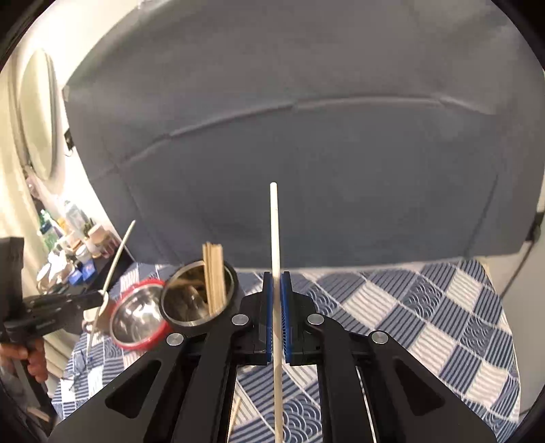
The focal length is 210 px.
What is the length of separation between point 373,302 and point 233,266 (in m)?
0.308

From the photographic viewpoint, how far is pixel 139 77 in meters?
0.240

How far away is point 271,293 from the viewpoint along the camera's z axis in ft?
0.330

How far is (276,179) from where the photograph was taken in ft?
1.036

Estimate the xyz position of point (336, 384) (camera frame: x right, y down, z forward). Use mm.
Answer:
(19, 47, 47)

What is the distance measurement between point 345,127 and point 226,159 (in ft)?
0.600

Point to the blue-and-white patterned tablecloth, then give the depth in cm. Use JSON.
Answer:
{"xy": [408, 323], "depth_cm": 27.2}

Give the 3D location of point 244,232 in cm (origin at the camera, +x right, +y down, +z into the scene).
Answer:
(-5.4, 1.1, 39.7)

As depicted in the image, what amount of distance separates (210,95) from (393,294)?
449 millimetres

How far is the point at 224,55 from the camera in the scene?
21.1 centimetres

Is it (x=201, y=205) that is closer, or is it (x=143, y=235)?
(x=201, y=205)

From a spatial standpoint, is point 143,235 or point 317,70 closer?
point 317,70

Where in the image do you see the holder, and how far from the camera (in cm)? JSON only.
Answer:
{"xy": [197, 296], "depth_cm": 28.0}

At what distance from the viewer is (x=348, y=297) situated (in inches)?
13.83

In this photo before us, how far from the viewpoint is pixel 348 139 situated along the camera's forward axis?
0.832 ft

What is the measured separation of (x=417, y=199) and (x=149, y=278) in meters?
0.650

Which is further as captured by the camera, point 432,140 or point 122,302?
point 122,302

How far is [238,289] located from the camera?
228mm

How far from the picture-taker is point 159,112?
0.277 meters
